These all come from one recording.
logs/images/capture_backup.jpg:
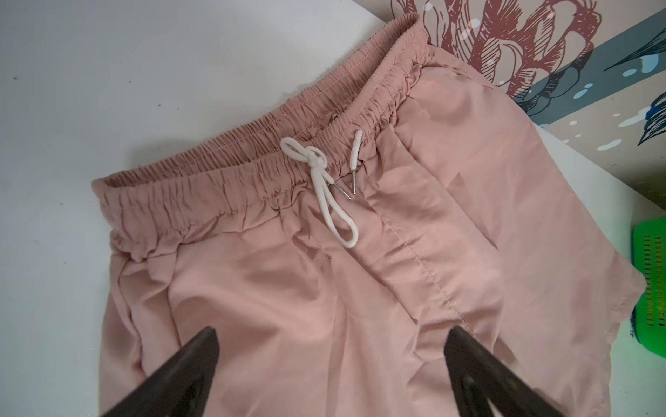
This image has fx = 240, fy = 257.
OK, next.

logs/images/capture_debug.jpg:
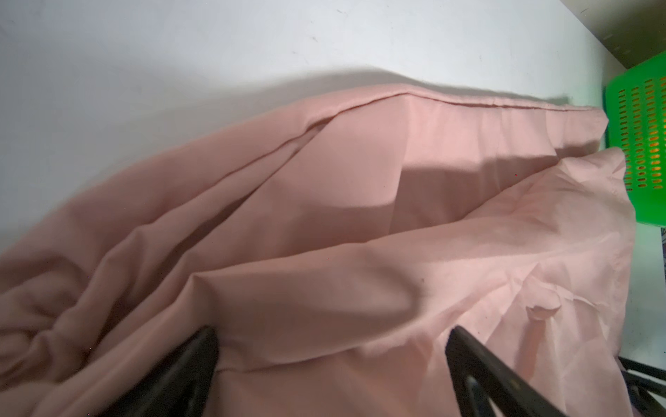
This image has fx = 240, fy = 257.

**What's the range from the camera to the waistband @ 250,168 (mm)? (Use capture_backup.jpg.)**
173

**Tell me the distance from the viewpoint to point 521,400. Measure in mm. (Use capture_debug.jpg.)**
63

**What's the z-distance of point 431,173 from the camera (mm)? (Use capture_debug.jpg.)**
160

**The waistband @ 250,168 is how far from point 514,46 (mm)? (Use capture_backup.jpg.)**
321

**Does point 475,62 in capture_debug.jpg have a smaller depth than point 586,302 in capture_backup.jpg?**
Yes.

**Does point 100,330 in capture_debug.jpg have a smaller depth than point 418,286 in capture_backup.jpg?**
Yes.

